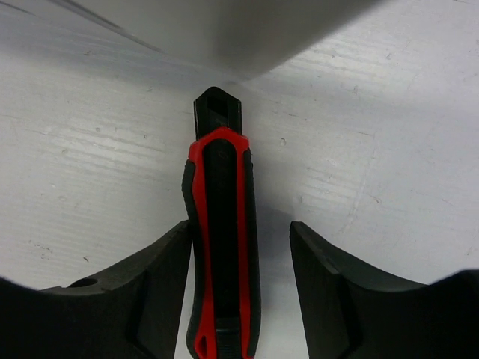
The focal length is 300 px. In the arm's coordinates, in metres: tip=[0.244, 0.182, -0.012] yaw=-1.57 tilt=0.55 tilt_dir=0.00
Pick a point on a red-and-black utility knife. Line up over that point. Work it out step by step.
Red-and-black utility knife: pixel (221, 247)
Where the gripper would land: (239, 227)
Offset right in the image ~ -0.008 m
Offset up in the image ~ 0.001 m
Image right, in the arm's axes = (cos(yaw), sin(yaw)) = (cos(-1.57), sin(-1.57)) = (0.001, -1.000)
Image up, in the arm's axes = (-sin(yaw), cos(yaw)) = (1.000, 0.001)
Move = offset right * image right + offset up * image up = -0.008 * (0.001, -1.000) + 0.001 * (1.000, 0.001) = (0.001, 0.008) m
Target = tip + move = (0.244, 0.182) + (0.001, 0.008) = (0.245, 0.190) m
Length of the move = sqrt(0.001**2 + 0.008**2) = 0.008 m
Lined up before moving (within 0.02 m)? 0.008 < 0.02, so yes
